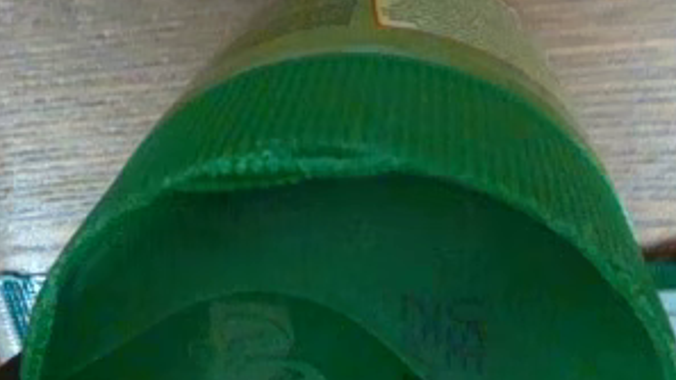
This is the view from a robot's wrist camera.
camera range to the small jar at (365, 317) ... 0.083 m.
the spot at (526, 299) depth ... 0.079 m.
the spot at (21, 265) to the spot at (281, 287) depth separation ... 0.093 m.
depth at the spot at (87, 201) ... 0.164 m.
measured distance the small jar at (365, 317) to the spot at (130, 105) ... 0.089 m.
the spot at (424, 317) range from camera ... 0.082 m.
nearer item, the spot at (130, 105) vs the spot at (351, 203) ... The spot at (351, 203).
